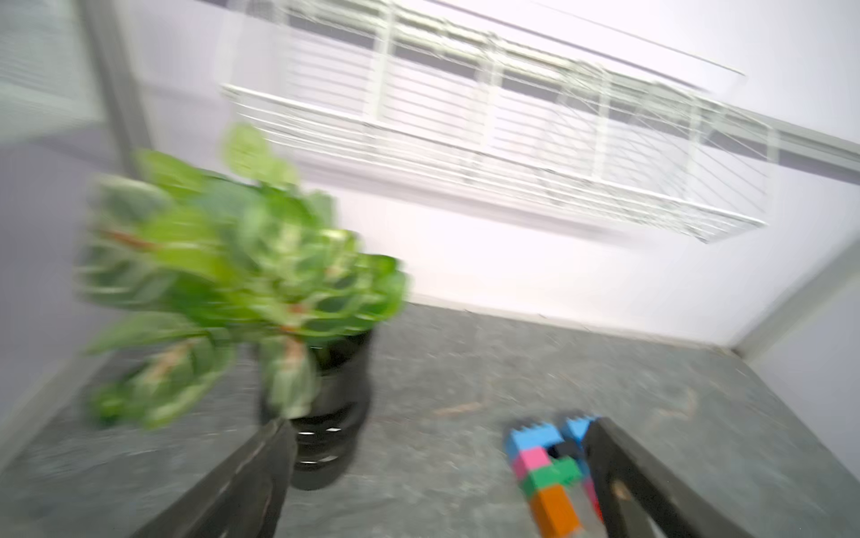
* **the lego seen at (547, 466) L-R distance from jaws (metres; count right as positive):** +0.136
* **depth of the lego seen at (547, 466) (metres):** 0.359
* **EE vertical move in image to aim at the lego seen at (547, 466):** down
